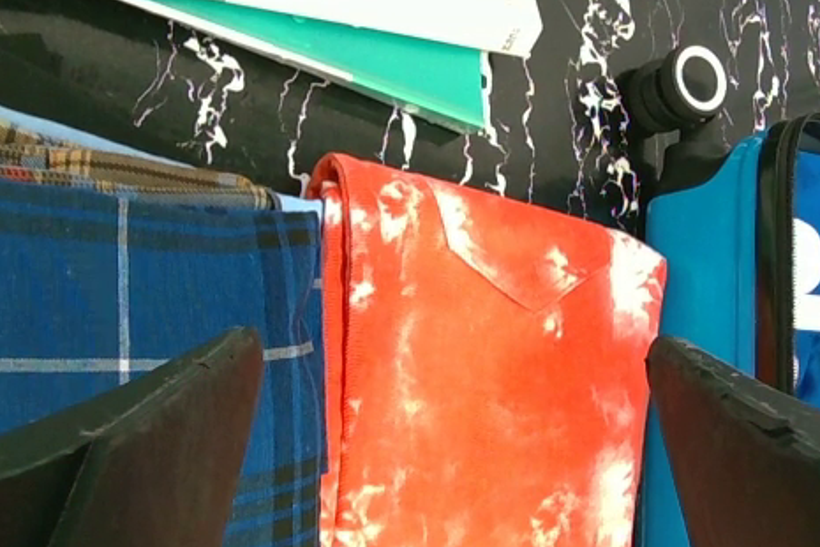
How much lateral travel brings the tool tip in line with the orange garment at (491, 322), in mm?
15 millimetres to the right
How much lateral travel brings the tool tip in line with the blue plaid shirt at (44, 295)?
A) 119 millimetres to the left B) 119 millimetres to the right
A) 119 millimetres to the left
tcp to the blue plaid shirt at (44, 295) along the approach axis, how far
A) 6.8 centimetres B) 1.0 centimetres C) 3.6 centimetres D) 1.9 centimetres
C) 3.6 centimetres
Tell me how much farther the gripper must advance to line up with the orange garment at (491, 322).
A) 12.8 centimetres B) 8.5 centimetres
A) 12.8 centimetres
